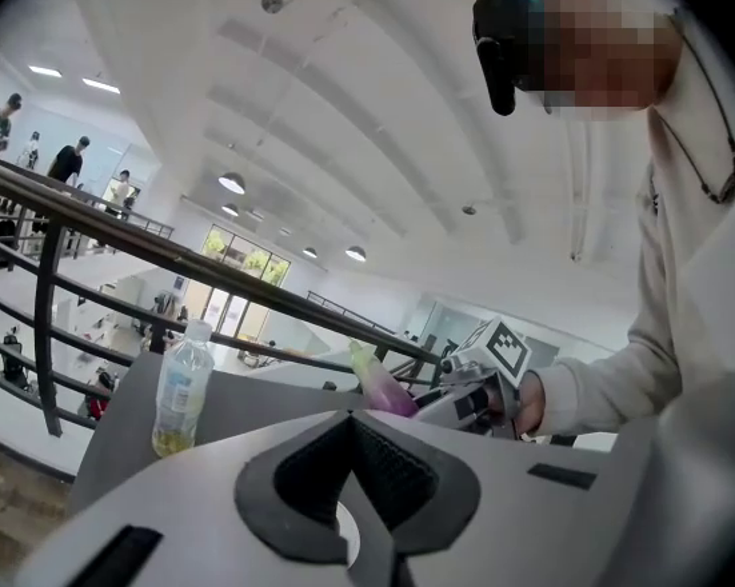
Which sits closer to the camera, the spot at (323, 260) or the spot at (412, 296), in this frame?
Going with the spot at (412, 296).
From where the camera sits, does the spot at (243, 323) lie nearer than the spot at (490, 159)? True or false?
False
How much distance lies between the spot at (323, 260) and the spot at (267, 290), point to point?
That's roughly 6.95 meters.
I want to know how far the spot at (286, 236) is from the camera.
About 6.74 meters from the camera.
